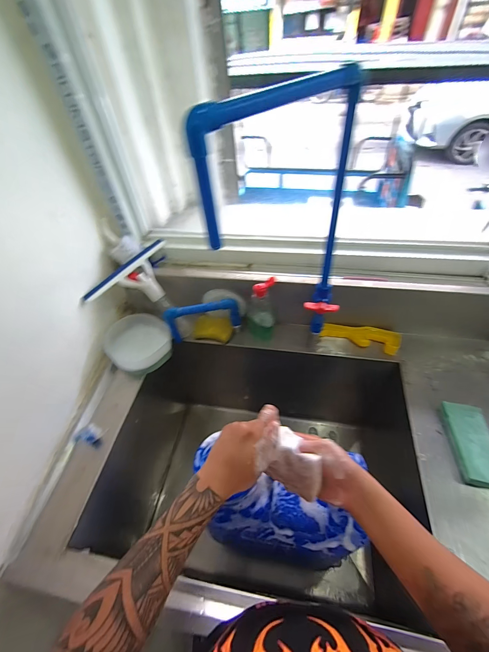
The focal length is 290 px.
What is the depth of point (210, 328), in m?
0.76
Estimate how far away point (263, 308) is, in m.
0.69
